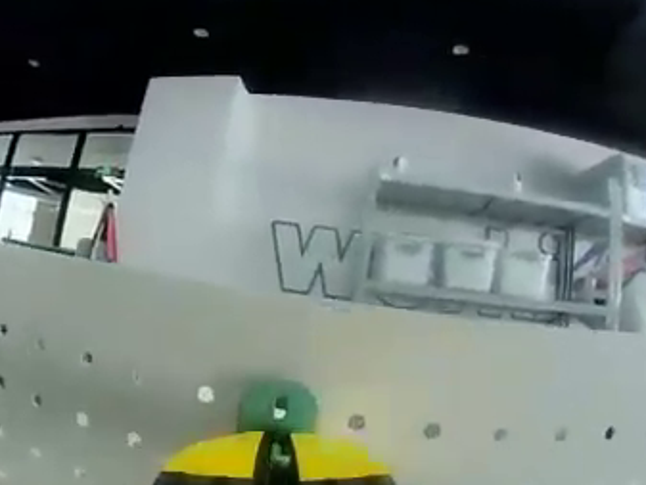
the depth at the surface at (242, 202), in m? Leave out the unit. 2.68
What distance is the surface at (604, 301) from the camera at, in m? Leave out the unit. 1.90
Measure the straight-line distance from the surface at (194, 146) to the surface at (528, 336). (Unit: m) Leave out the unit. 2.75
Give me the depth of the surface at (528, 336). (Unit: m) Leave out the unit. 0.12
